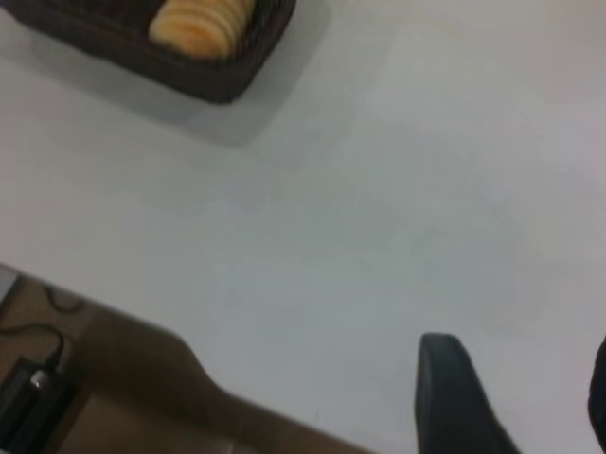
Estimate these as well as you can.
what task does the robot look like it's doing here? It's not certain from one frame, but it may be picking up or placing the bread-like item in the dark basket.
Tell me the distance from the viewpoint to the basket at pixel x=204, y=81. 433 millimetres
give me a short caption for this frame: Wrist view of a white tabletop
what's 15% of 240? 15% of 240 is 36.
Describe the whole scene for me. A mostly bare white tabletop fills the view, with a dark brown basket holding a ridged, golden bread-like item at the top left. Black gripper fingers show at the bottom right. Below the table edge at the lower left there's a brown floor with a black cable and a dark device.
